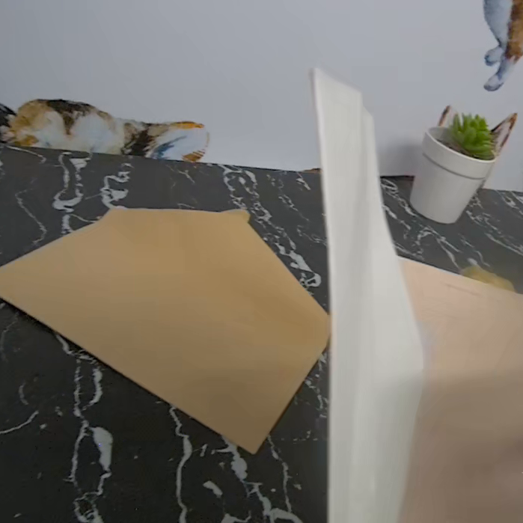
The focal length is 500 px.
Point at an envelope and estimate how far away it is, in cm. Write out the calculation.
Location: (167, 289)
Endpoints: (80, 228), (308, 371)
Apparent span = √((308 − 80)² + (371 − 228)²) = 269 px
Physical span ≈ 21.3 cm
Distance from the camera = focal length × physical span / apparent span = 500 × 21.3 / 269 = 39.6 cm
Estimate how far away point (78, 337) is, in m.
0.321
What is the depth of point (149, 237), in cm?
41.2
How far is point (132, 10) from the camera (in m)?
0.475
